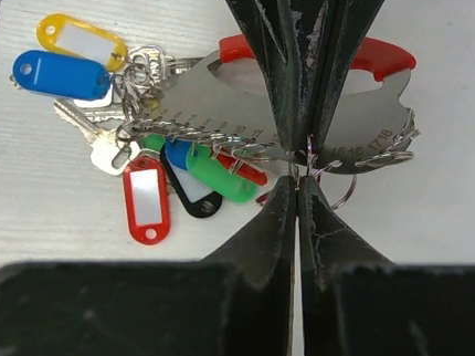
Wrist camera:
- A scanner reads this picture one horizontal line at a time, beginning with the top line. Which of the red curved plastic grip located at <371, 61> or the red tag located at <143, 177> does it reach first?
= the red curved plastic grip
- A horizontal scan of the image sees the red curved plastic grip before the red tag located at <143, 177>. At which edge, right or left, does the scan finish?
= left
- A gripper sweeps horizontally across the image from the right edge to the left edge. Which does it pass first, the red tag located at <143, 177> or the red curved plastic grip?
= the red curved plastic grip
